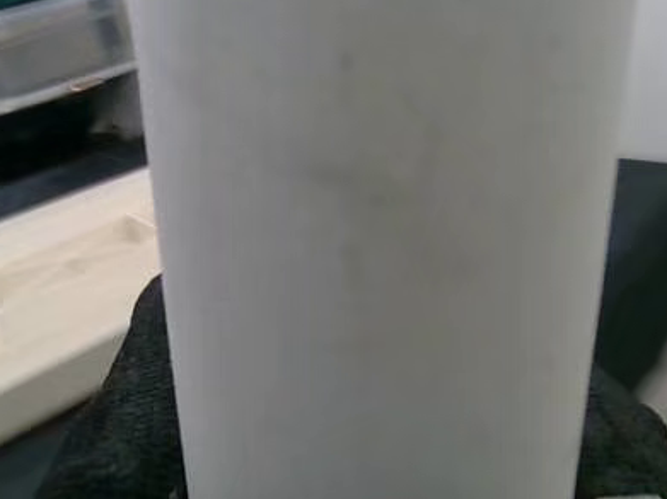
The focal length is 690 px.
Work out how far the surface at (487, 91) is from the camera's viewpoint. Answer: 2.0 in
How far away does the surface at (166, 453) sit from the point where this was shot? Answer: 2.4 in
40 in — is the surface at (48, 290) closer than that to the camera? Answer: yes
What distance separates the surface at (19, 293) from the surface at (487, 91)? Answer: 22.4 in
Report the point-to-point distance between the surface at (567, 111) and the surface at (166, 453). Answer: 1.7 in
Which is nearer to us in this shot, the surface at (567, 111) or the surface at (19, 293)? Answer: the surface at (567, 111)
Say the depth of the surface at (601, 452). Answer: 2.7 in
